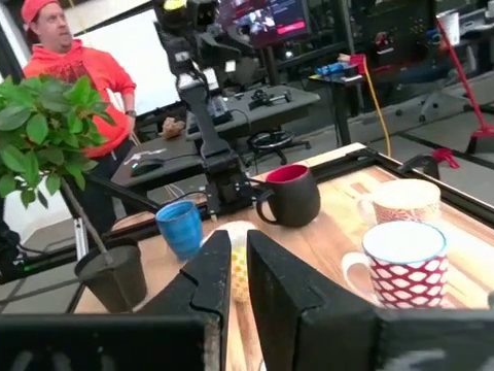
[request] Moving the handle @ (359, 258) toward the red-and-white patterned mug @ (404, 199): up or down, as seen in the picture?
[reply] up
[request] Hey, can you tell whether the gripper is left or right of the red-and-white patterned mug in this picture?
[reply] left
[request] Which sideways move, left or right, gets the gripper away from the handle?
[reply] left
